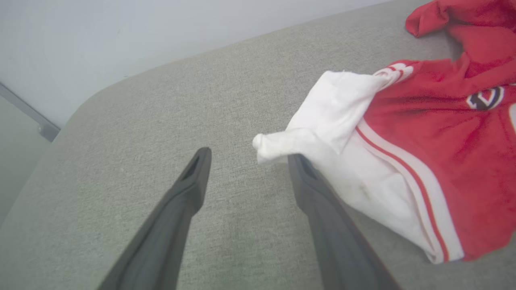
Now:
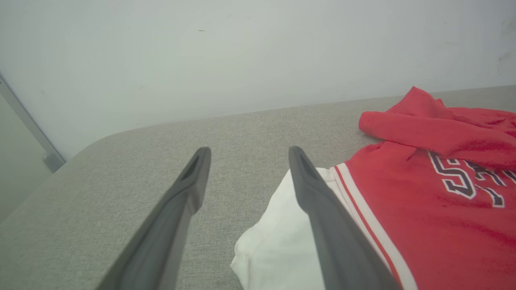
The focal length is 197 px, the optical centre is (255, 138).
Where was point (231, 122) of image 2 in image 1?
[232, 49]
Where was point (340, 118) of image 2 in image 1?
[356, 24]
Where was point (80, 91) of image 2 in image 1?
[51, 48]
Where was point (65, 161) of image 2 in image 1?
[59, 128]
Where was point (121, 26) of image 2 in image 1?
out of view
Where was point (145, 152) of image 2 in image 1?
[146, 95]
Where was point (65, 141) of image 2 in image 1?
[54, 110]
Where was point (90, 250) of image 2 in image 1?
[122, 194]
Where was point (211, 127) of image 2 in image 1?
[212, 58]
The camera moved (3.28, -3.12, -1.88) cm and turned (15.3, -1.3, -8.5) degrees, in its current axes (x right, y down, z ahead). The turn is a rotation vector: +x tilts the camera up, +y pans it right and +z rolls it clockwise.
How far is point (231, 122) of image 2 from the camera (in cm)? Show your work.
Match in image 1: (232, 49)
Lens distortion: small
Corrected for the turn = (232, 49) rotated by (-15.3, 1.3, 8.5) degrees = (247, 105)
Parallax in y = 105 - 122 = -17 px
Pixels from centre = 105 - 138 = -33 px
Depth = (focal length · move down - pixels from centre · move ahead) / parallax = (197 · (-3.12) - (-33) · (-1.88)) / (-17) = (-614.64 - 62.04) / (-17) = -676.68 / (-17) = 39.8 cm
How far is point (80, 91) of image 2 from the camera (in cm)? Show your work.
Match in image 1: (51, 48)
Lens distortion: too large to triangulate
Estimated depth ≈ 55.4 cm
